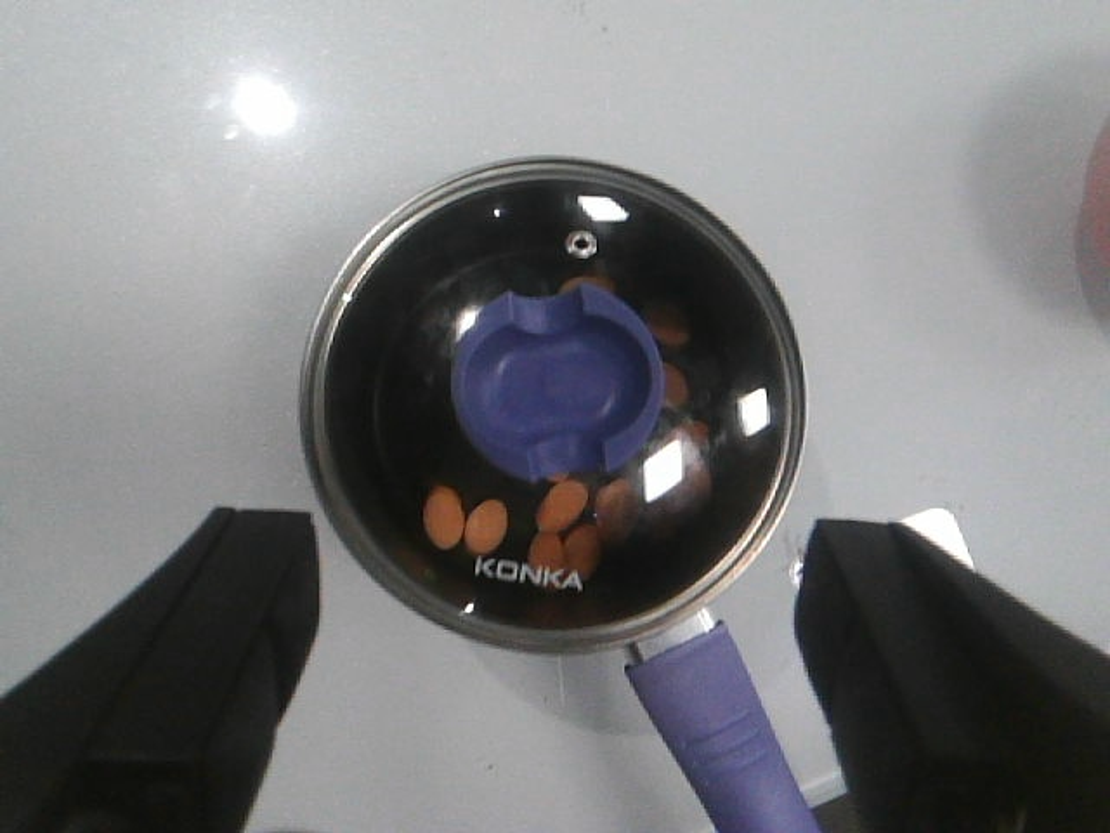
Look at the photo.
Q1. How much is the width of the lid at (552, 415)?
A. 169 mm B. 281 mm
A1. A

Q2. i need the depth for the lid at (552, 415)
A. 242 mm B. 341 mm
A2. A

